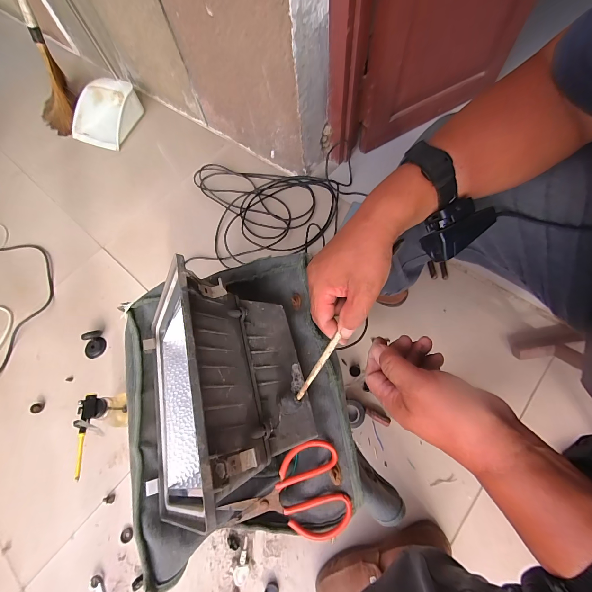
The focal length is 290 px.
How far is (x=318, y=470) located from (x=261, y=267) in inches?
12.14

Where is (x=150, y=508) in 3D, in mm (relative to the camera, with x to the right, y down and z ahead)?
(-176, 257, 345)

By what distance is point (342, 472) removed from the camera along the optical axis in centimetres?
36.1

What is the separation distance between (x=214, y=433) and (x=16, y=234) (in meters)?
1.183

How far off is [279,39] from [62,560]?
47.34 inches

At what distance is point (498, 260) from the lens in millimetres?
397

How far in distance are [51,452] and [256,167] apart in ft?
3.354

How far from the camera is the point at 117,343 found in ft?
2.585

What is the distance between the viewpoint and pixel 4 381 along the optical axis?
74.7cm

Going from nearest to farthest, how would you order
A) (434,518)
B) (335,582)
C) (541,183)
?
(541,183), (335,582), (434,518)

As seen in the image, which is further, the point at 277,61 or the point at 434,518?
the point at 277,61

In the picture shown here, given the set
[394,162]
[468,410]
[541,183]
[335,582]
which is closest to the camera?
[468,410]

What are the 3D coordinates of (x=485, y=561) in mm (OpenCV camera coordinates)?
(355, 496, 534)

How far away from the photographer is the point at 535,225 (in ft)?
1.062

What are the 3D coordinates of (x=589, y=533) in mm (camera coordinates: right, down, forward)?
(179, 145, 174)

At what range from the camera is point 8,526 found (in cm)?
61.8

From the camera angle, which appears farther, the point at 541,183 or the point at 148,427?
the point at 148,427

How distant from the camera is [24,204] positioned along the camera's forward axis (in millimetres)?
1025

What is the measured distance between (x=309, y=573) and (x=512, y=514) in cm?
55.7

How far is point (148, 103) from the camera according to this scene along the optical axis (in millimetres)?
1207

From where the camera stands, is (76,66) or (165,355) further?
(76,66)

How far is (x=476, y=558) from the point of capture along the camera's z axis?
538 mm

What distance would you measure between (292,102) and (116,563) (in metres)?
1.121
